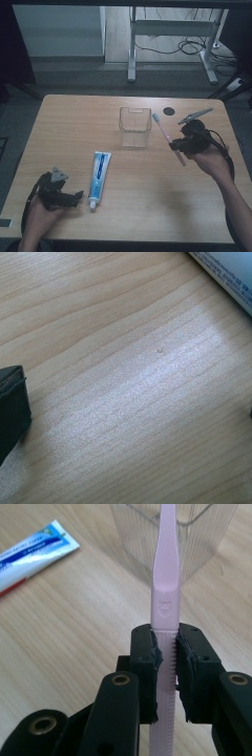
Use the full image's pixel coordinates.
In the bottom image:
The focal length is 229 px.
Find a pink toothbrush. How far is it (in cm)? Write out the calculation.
Position in the image: (166, 567)
Edges: (153, 629), (178, 630)
Span in the image = √((178 - 153)² + (630 - 629)²) = 25 px
True span ≈ 1.0 cm
Depth = focal length · true span / span in the image = 229 · 1.0 / 25 = 9.2 cm
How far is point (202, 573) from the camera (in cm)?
27.8
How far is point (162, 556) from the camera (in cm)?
9.1
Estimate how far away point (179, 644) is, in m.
0.092
